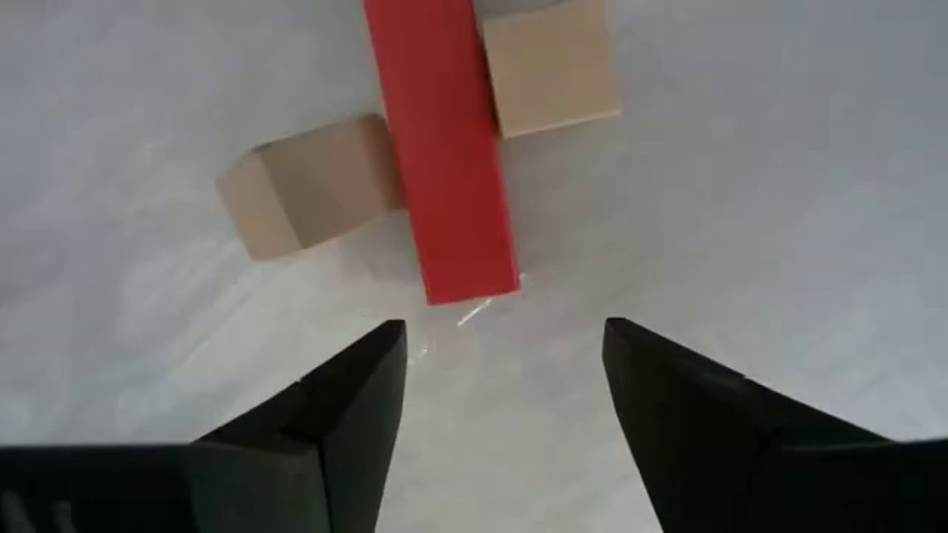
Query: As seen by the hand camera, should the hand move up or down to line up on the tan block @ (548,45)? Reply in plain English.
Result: Up, in its own frame.
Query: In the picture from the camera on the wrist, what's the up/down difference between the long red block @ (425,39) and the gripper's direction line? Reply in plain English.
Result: Just 6.7 cm up.
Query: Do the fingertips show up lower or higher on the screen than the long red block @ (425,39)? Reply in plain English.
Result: The fingertips are lower in the photo.
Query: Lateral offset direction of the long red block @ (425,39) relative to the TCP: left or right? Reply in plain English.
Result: My answer: left.
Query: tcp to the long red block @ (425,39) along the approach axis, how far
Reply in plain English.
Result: That'd be 4.7 cm.
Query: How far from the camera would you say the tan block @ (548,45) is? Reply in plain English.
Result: Looks like 12.4 cm.
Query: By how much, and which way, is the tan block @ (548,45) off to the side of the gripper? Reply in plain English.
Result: 0.9 cm right.
